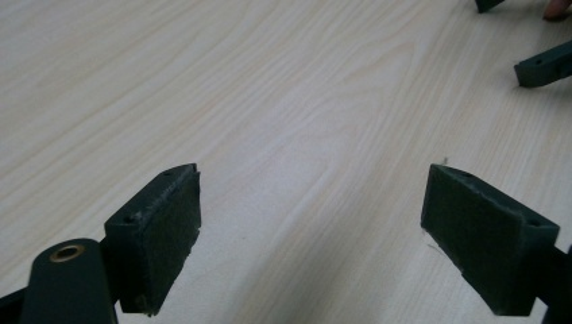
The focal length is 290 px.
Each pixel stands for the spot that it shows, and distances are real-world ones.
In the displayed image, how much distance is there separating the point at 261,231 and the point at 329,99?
0.318ft

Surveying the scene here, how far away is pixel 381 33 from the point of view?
0.740ft

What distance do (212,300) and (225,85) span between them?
0.132 meters

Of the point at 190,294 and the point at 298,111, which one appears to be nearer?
the point at 190,294

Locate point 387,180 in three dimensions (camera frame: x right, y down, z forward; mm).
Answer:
(57, 10, 163)

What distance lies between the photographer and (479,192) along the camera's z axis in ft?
0.248

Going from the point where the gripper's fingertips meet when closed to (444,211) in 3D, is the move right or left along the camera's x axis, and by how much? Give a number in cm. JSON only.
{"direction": "right", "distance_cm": 3.8}

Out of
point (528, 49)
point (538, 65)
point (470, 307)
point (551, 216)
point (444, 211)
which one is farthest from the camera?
point (528, 49)

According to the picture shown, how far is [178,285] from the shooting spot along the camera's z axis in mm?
136

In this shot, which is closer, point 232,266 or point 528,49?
point 232,266

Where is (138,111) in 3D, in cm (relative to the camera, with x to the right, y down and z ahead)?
(-9.5, -3.3, 18.7)

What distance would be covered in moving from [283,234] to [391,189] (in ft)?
0.210

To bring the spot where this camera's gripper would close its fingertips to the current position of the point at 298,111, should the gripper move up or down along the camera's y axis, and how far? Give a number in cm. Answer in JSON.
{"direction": "up", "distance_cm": 4.0}

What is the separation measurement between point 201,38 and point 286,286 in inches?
7.36

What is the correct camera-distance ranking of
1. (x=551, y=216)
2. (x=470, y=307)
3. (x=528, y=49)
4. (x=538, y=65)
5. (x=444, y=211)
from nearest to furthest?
(x=444, y=211), (x=470, y=307), (x=551, y=216), (x=538, y=65), (x=528, y=49)

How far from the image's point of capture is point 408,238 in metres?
0.147

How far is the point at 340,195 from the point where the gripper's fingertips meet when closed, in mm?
50

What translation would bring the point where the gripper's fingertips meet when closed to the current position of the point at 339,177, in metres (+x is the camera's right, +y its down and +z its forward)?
(0.020, 0.001, 0.050)

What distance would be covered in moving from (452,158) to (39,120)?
0.834 ft

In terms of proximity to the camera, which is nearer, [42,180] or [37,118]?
[42,180]

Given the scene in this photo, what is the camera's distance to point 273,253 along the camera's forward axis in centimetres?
14.4

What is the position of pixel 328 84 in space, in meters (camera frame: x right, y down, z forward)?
(0.029, -0.053, 0.198)

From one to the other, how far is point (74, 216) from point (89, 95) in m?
0.087

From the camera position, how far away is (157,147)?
0.173 meters

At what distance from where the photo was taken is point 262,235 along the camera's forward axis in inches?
5.82

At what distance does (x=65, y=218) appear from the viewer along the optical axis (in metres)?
0.152

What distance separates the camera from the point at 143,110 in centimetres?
18.8
